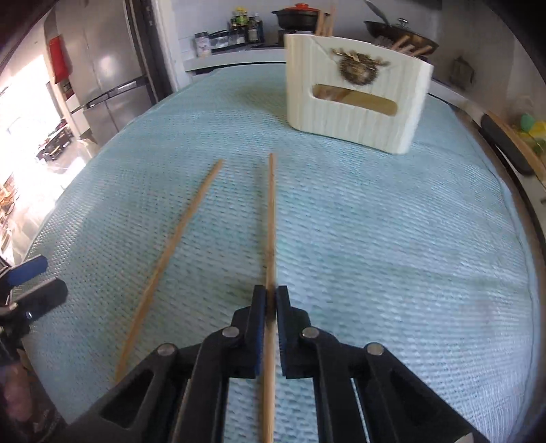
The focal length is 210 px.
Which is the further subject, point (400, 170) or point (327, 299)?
point (400, 170)

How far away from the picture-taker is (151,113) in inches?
13.84

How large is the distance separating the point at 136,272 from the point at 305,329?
13.9 centimetres

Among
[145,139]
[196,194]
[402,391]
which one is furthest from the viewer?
[145,139]

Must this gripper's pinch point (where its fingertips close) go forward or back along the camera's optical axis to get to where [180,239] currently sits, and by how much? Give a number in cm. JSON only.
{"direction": "forward", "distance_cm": 2.7}

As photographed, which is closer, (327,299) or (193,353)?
(193,353)

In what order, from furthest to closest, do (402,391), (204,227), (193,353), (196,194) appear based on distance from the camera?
(196,194) → (204,227) → (193,353) → (402,391)

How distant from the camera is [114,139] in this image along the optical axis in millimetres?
307

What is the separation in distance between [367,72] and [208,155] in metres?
0.19

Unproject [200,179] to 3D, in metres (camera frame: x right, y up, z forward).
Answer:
(-0.070, 0.057, 0.197)

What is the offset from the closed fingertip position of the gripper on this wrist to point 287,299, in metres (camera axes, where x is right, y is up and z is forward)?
(0.008, 0.005, -0.030)

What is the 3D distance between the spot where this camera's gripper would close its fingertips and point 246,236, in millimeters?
47

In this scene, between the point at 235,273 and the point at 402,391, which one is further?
the point at 235,273

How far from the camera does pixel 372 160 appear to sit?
7.82 inches

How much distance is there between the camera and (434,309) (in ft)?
0.36

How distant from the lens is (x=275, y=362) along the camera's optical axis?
0.10m

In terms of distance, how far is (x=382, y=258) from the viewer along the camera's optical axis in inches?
5.37

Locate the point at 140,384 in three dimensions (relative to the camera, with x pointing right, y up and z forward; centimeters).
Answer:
(-4.2, -4.8, 4.5)

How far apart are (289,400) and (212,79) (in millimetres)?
675

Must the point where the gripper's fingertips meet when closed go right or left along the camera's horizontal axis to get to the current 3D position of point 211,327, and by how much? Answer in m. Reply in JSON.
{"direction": "left", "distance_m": 0.037}

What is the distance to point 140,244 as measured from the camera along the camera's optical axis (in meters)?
0.16

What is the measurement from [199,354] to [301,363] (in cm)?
3.5

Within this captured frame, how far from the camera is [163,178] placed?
20.5 centimetres

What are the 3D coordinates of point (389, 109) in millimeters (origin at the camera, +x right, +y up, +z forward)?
(125, 131, 162)

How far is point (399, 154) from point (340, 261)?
17.3 cm

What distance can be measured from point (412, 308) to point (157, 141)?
0.36 metres

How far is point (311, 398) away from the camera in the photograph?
0.297 feet
